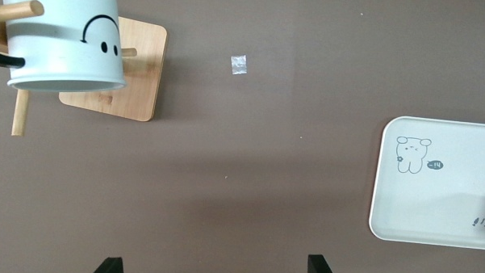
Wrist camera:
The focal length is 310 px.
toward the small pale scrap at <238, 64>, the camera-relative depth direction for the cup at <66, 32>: farther
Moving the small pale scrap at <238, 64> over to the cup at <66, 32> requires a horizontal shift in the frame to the left.
